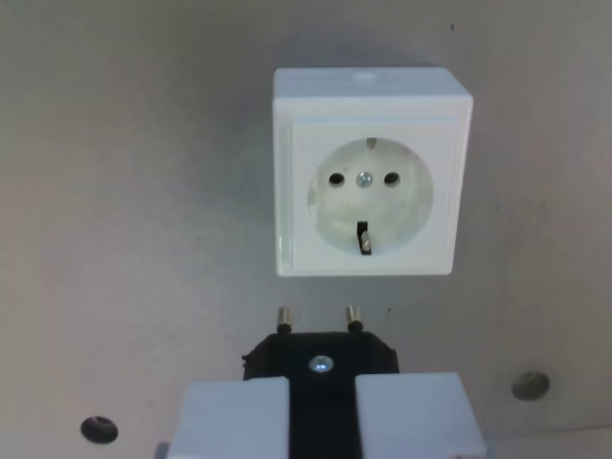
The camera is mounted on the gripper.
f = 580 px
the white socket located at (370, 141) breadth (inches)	2.3
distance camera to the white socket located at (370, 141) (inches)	7.2
